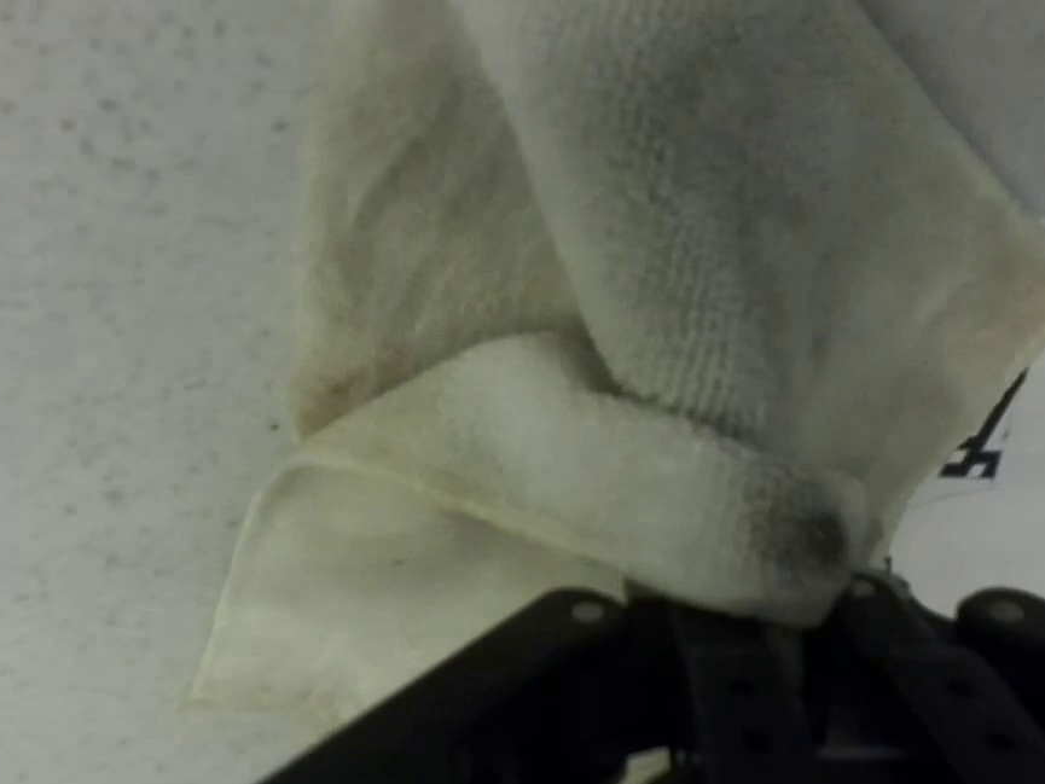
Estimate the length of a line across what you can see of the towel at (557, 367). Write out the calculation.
Physical size ≈ 16.5 cm
Opposite edges: (296, 367), (1022, 367)
Apparent size = 1022 − 296 = 726 px
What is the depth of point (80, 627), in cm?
21.3
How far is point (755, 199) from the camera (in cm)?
15.9
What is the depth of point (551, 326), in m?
0.183
